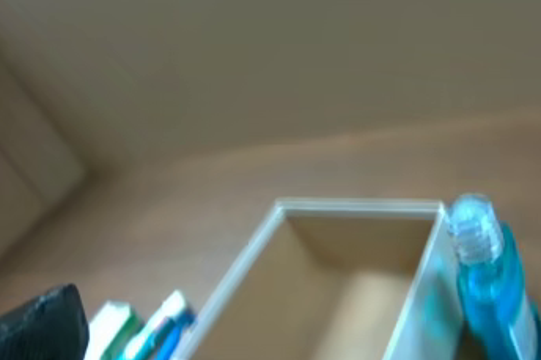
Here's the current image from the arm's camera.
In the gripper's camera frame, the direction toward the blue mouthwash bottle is down.
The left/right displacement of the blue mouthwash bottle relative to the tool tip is 4 in right.
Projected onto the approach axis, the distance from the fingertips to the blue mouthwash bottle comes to 7 in.
